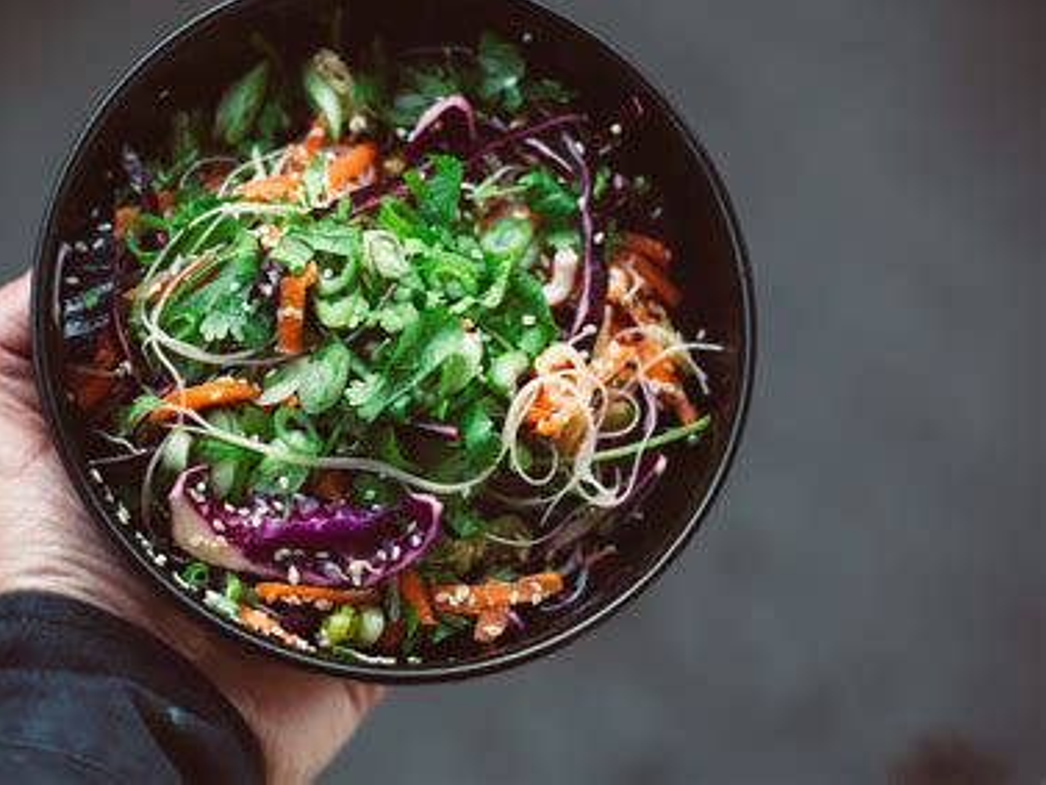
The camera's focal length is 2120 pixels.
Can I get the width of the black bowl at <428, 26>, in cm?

About 16.6 centimeters.

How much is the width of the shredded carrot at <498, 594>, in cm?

I'd estimate 0.5 centimeters.

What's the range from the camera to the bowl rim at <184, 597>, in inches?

18.3 inches.

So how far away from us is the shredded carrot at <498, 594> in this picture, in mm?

The camera is 491 millimeters from the shredded carrot at <498, 594>.

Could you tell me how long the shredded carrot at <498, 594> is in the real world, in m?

I make the shredded carrot at <498, 594> about 0.030 meters.

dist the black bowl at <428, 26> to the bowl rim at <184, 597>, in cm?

Around 15.3 centimeters.

